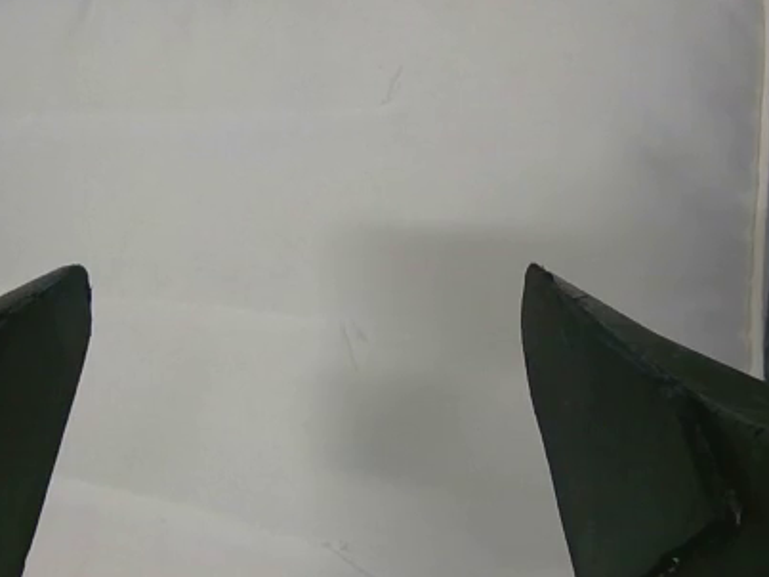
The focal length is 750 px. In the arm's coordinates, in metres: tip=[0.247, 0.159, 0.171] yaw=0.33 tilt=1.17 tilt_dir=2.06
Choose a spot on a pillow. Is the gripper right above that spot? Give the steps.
Pillow: at (306, 161)
Where the gripper would land: (409, 321)
Offset right in the picture ≈ -0.033 m
Offset up in the picture ≈ 0.052 m
Picture right, in the arm's axes = (cos(yaw), sin(yaw)) = (cos(0.33), sin(0.33)) = (0.946, 0.324)
Picture up, in the arm's axes = (-sin(yaw), cos(yaw)) = (-0.324, 0.946)
Move = offset right × picture right + offset up × picture up = -0.033 × (0.946, 0.324) + 0.052 × (-0.324, 0.946) = (-0.048, 0.038) m
New position = tip + move = (0.247, 0.159) + (-0.048, 0.038) = (0.199, 0.197) m
Distance to move = √((-0.048)² + 0.038²) = 0.061 m
Lined up (within 0.02 m)? 0.061 ≥ 0.02, so no
